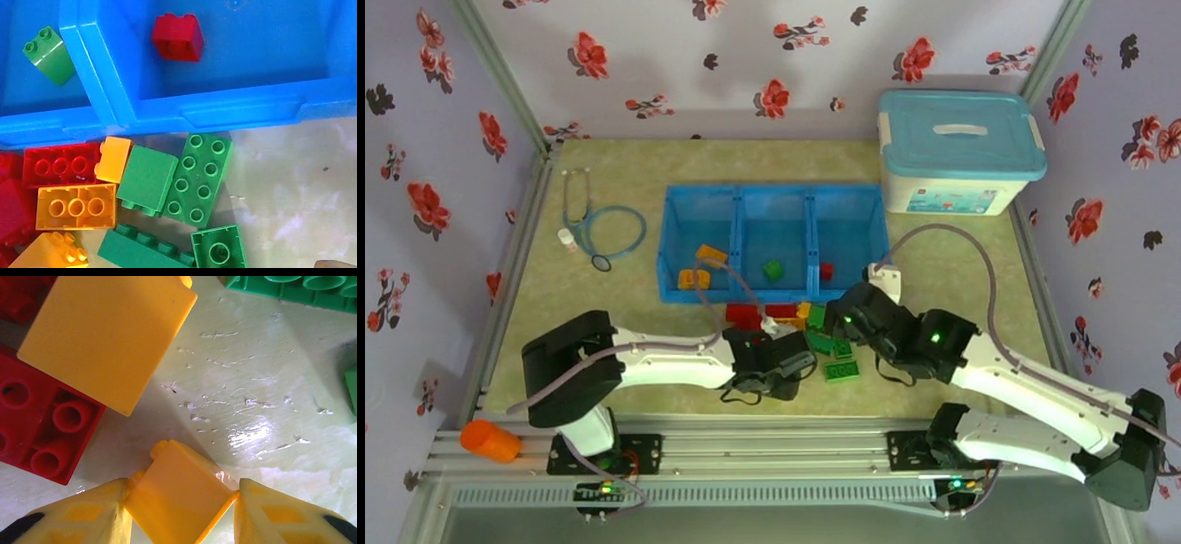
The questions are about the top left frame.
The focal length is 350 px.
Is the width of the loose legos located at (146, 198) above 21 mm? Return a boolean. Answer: true
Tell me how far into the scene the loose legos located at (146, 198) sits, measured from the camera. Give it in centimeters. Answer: That's 23.0 cm.
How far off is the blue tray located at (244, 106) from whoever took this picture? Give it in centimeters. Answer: Depth: 20.5 cm.
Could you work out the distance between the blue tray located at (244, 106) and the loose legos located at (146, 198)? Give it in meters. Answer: The distance is about 0.087 m.
